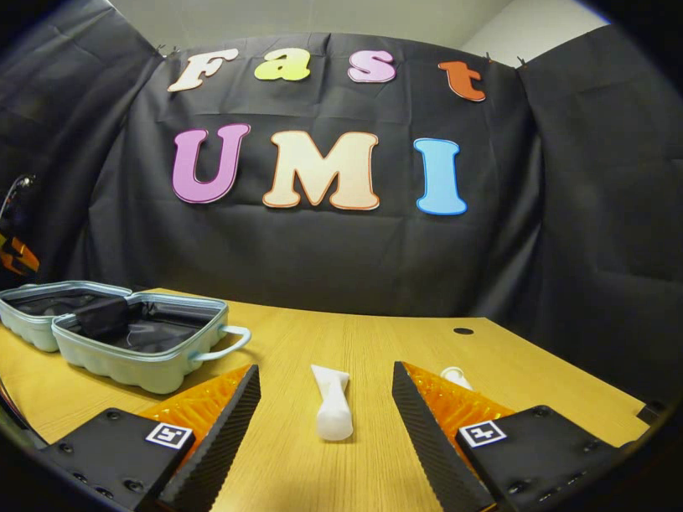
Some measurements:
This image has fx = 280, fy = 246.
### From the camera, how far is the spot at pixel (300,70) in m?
0.857

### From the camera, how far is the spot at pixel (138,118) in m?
0.754

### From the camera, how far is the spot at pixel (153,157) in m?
0.780

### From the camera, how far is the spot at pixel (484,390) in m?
0.333

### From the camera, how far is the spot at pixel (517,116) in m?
0.850

